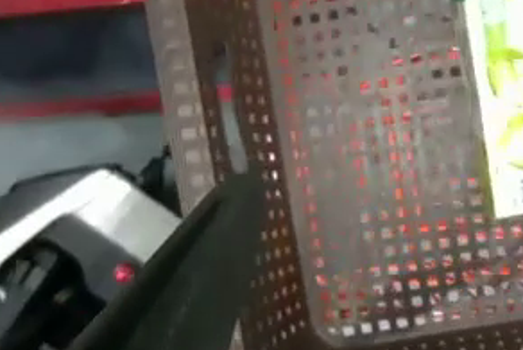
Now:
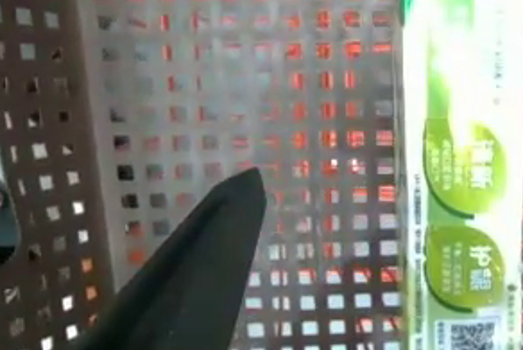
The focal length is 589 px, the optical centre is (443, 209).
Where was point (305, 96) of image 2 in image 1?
[404, 71]
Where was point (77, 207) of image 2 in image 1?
[270, 158]
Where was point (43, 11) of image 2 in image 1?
[248, 37]
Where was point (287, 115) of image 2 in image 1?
[394, 85]
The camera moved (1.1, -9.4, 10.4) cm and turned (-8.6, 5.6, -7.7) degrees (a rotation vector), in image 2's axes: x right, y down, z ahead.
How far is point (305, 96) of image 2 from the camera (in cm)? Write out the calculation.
Same point in image 1: (404, 71)
Lens distortion: small
Corrected for the turn = (404, 71) rotated by (8.6, -5.6, 7.7) degrees = (369, -36)
Shift in y = -36 - 96 = -132 px
Pixels from centre = -36 - 209 = -245 px
Depth = (focal length · move down - pixels from centre · move ahead) / shift = (589 · (-9.4) - (-245) · 10.4) / (-132) = (-5536.6 - (-2548)) / (-132) = -2988.6 / (-132) = 22.6 cm
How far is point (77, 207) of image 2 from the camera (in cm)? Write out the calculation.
Same point in image 1: (270, 158)
Lens distortion: small
Corrected for the turn = (270, 158) rotated by (8.6, -5.6, 7.7) degrees = (215, 35)
Shift in y = 35 - 207 = -172 px
Pixels from centre = 35 - 209 = -174 px
Depth = (focal length · move down - pixels from centre · move ahead) / shift = (589 · (-9.4) - (-174) · 10.4) / (-172) = (-5536.6 - (-1809.6)) / (-172) = -3727 / (-172) = 21.7 cm
